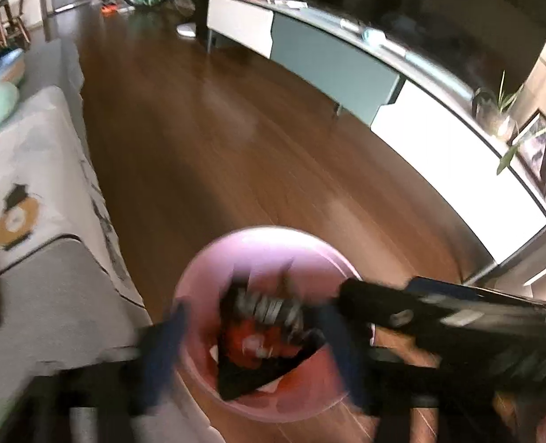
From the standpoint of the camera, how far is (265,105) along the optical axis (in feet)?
3.58

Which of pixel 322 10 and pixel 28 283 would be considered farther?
pixel 322 10

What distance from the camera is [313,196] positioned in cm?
81.7

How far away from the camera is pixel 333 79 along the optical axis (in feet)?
2.73

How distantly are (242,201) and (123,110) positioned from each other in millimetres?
689

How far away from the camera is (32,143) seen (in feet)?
0.68

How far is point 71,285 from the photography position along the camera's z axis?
144mm

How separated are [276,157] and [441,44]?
0.69 metres

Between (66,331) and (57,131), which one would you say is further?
(57,131)

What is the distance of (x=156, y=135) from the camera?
0.87m

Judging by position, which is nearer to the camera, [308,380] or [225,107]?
[308,380]

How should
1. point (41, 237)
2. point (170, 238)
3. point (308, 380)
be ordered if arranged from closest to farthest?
point (41, 237)
point (308, 380)
point (170, 238)

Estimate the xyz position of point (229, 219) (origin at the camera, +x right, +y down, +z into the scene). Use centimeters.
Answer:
(-11.2, -0.4, 70.9)

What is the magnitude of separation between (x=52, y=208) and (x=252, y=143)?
0.80 meters

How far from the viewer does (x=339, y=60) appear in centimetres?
76.9

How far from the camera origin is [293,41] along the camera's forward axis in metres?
0.87

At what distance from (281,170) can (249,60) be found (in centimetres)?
95.2

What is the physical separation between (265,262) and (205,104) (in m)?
0.87

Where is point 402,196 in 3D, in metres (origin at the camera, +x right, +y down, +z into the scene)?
(0.470, -0.092, 0.911)

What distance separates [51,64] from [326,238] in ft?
2.57

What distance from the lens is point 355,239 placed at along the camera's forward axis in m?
0.75

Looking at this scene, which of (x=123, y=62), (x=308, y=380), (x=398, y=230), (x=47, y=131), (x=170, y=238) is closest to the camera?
(x=47, y=131)

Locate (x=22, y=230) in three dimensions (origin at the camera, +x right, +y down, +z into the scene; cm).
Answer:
(-20.4, 0.4, 15.3)
